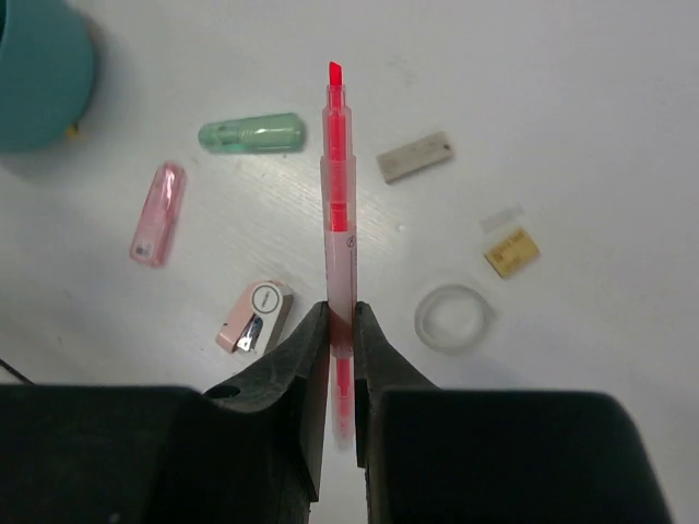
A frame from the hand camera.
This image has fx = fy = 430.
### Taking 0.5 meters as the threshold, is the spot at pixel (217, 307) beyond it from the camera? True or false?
false

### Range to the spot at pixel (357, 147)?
approximately 33.5 centimeters

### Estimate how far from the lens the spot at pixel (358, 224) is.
approximately 33.3 centimeters

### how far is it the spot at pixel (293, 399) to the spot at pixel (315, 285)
approximately 26.6 centimeters

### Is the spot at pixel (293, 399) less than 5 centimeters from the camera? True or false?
false

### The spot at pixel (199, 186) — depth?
approximately 35.1 centimeters

